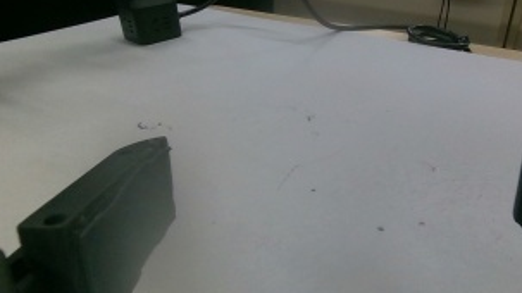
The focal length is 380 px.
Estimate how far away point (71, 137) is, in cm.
27.8
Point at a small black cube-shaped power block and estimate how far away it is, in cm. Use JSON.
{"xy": [147, 7], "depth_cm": 45.6}
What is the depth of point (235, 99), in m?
0.328
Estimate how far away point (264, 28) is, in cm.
52.3
